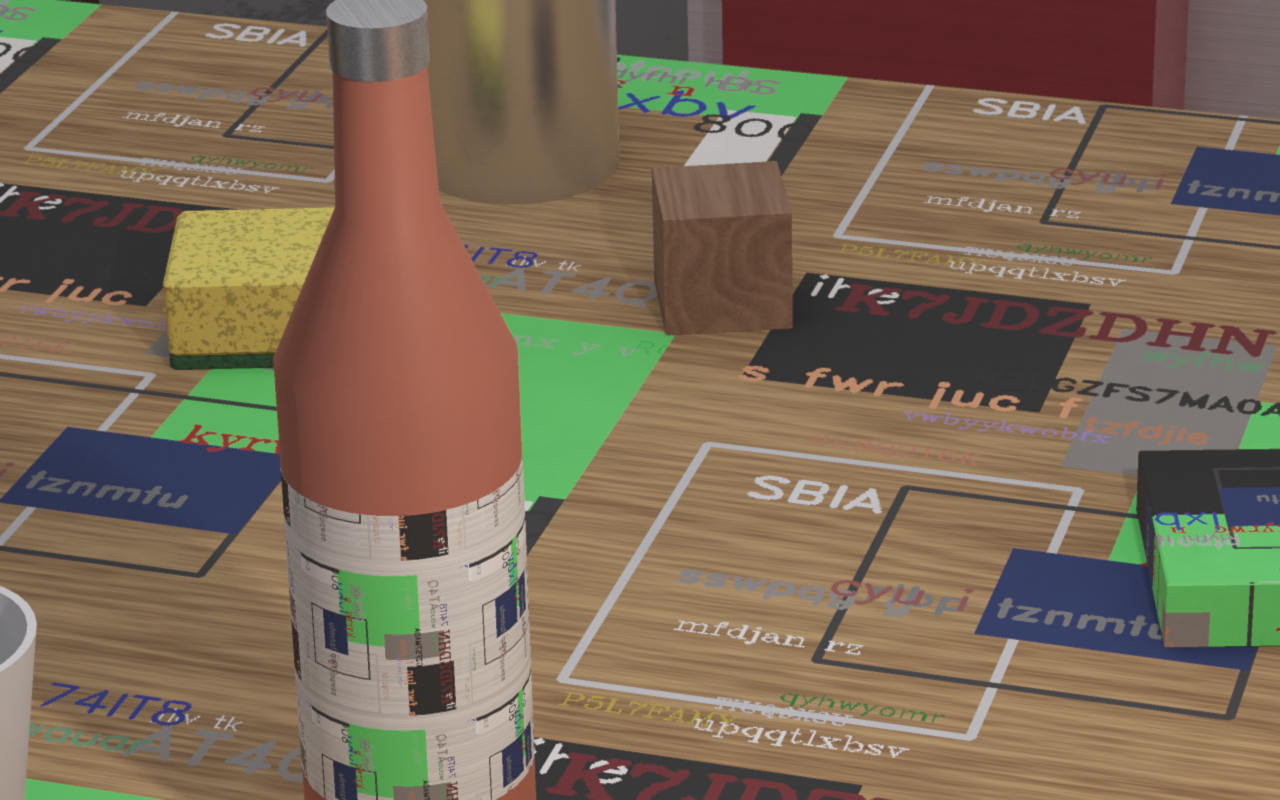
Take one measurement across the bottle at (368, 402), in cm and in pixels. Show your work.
Actual size ≈ 7.5 cm
Opposite edges: (276, 406), (519, 396)
Size in the image = √((519 - 276)² + (406 - 396)²) = 243 px
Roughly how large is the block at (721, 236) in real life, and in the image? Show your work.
Actual size ≈ 7.3 cm
Opposite edges: (718, 164), (727, 331)
Size in the image = √((727 - 718)² + (331 - 164)²) = 167 px
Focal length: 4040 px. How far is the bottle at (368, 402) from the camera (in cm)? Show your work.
Depth = focal length · actual size / size in the image = 4040 · 7.5 / 243 = 124.7 cm
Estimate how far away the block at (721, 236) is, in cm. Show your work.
Depth = focal length · actual size / size in the image = 4040 · 7.3 / 167 = 176.6 cm
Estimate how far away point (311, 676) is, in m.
1.28
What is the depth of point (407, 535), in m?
1.24
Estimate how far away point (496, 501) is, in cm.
125.2
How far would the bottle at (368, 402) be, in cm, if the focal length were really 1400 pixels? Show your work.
Depth = focal length · actual size / size in the image = 1400 · 7.5 / 243 = 43.2 cm
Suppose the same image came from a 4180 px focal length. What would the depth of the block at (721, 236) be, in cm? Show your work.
Depth = focal length · actual size / size in the image = 4180 · 7.3 / 167 = 182.7 cm
